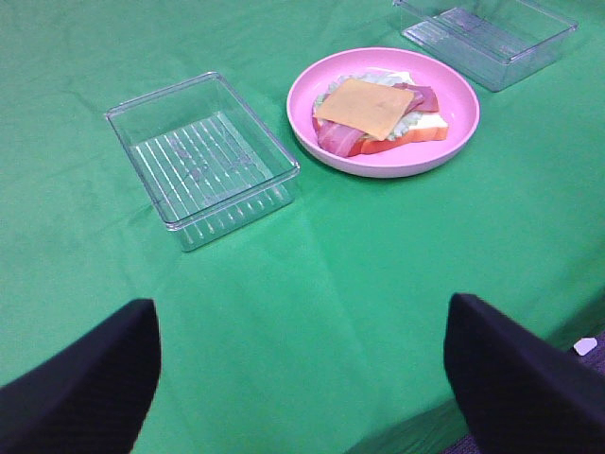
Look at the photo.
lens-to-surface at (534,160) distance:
0.498 m
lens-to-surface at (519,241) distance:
0.432 m
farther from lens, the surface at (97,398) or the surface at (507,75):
The surface at (507,75)
